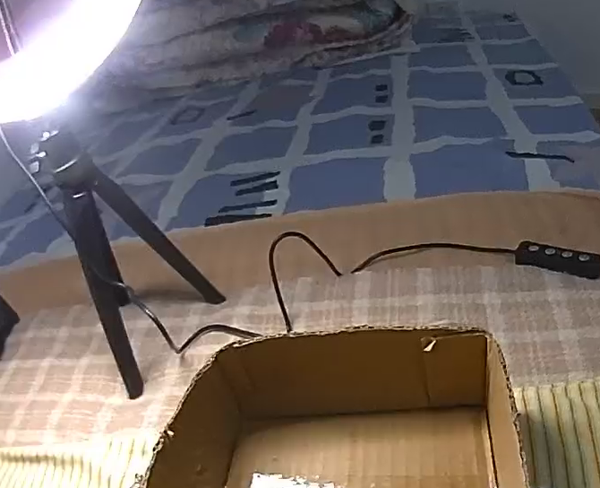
Q1. Please give distance of the surface at column 30, row 415 from the surface at column 598, row 209. (Unit: cm)
A1. 53.0 centimetres

Q2. What's the depth to the surface at column 30, row 415, in cm?
A2. 40.5 centimetres

Q3. Say whether the surface at column 347, row 447 is located less than 50 centimetres from the camera that shot this. Write 1 for yes and 0 for no.
A3. 1

Q4. what's the real distance the surface at column 204, row 259 to the surface at column 140, row 112
(Unit: cm)
A4. 69.0 centimetres

Q5. Estimate, in the real 3D scene, the distance from the surface at column 346, row 349 to the surface at column 347, row 447. (Unit: cm)
A5. 5.7 centimetres

